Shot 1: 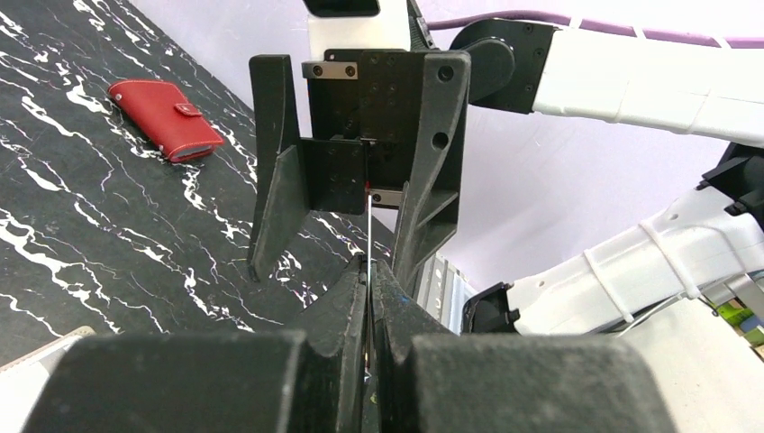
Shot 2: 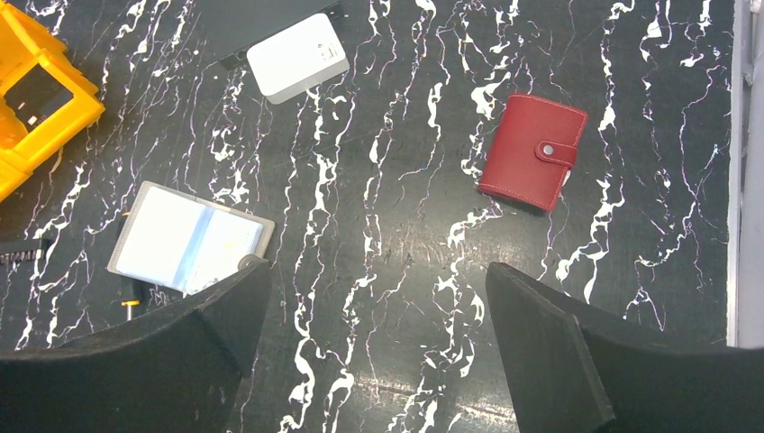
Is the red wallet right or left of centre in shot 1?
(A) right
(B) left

B

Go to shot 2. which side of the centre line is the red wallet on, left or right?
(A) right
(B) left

A

